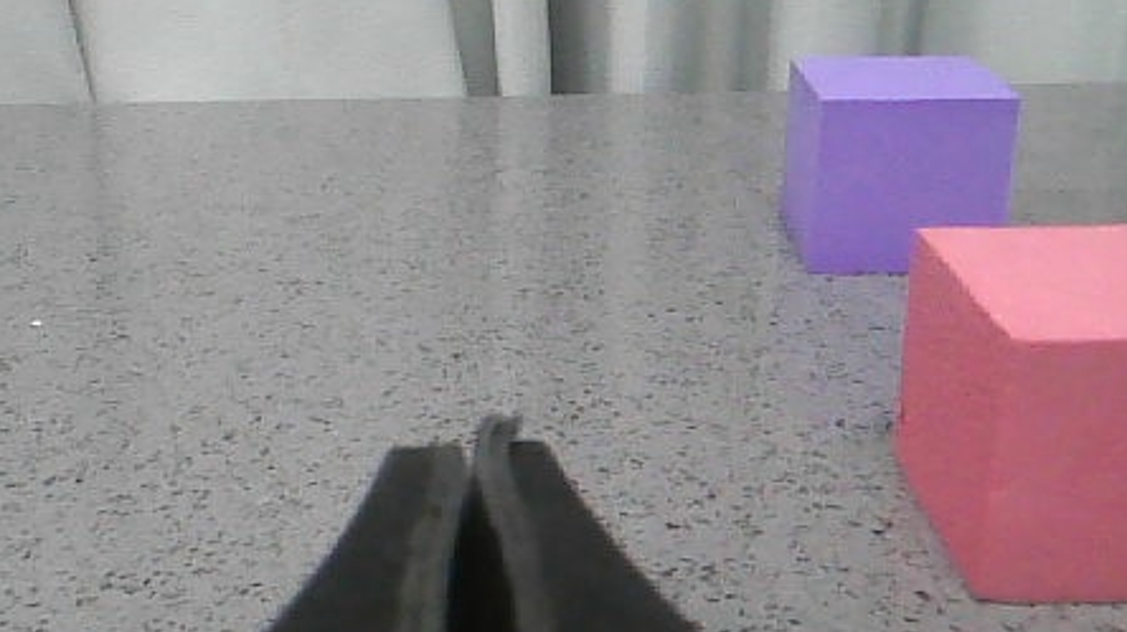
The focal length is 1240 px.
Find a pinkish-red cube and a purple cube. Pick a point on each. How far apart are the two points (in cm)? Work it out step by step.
Pinkish-red cube: at (1095, 409), depth ≈ 23.7 cm
Purple cube: at (899, 158), depth ≈ 39.9 cm
Gap in the image plane ≈ 6.1 cm
Depth gap = 39.9 - 23.7 = 16.2 cm
Straight-line distance = √(gap in the image plane² + depth gap²) = √(6.1² + 16.2²) = 17.3 cm
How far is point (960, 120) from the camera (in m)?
0.393
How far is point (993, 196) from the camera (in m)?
0.400
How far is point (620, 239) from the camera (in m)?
0.451
